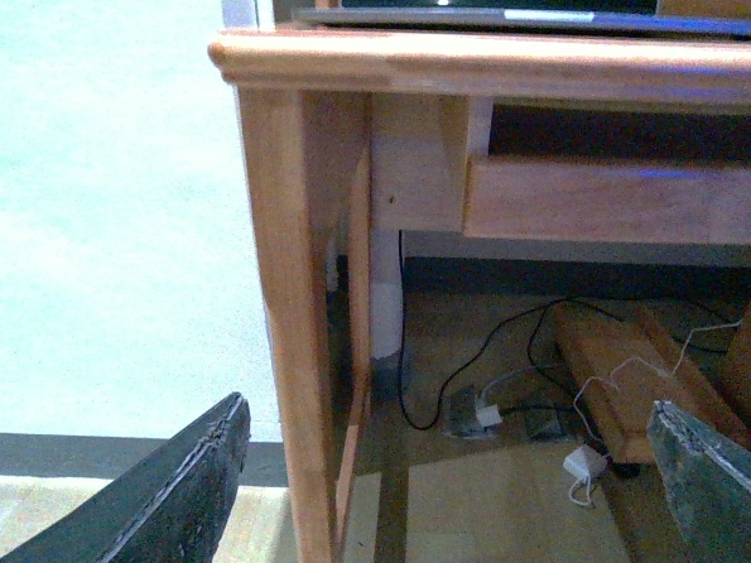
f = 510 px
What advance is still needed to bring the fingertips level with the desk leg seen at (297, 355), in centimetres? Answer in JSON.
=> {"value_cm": 24.4}
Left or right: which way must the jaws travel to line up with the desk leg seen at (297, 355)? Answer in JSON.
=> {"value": "left"}
